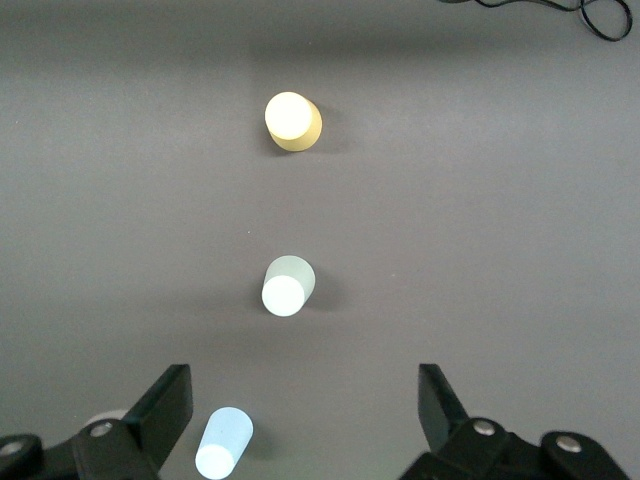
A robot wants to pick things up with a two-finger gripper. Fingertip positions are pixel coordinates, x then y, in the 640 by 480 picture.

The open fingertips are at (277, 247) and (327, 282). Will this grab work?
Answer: No

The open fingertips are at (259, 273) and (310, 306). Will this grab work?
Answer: Yes

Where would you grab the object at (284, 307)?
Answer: [[260, 276], [314, 298]]

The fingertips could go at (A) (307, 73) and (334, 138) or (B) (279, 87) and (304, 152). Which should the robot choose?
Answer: B

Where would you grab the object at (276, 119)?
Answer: [[269, 142], [317, 101]]

